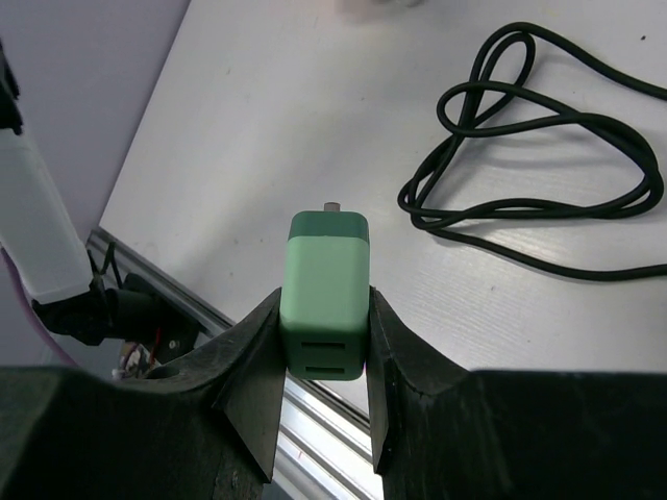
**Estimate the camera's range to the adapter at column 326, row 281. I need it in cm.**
12.1

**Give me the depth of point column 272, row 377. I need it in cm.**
7.1

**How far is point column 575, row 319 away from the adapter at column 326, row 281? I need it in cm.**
22.6

